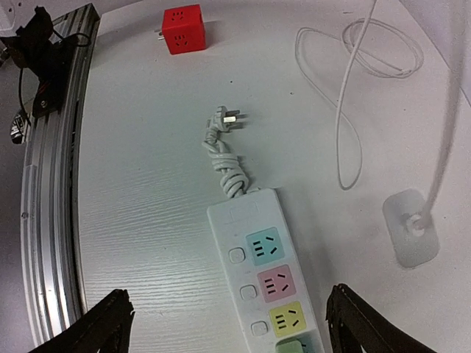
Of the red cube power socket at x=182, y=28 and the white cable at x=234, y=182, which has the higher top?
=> The red cube power socket
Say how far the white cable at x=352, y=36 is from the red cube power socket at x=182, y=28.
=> 300 mm
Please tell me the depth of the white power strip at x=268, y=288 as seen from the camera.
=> 243 mm
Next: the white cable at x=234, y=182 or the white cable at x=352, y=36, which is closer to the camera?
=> The white cable at x=234, y=182
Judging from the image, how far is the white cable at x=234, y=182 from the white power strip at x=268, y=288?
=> 121 mm
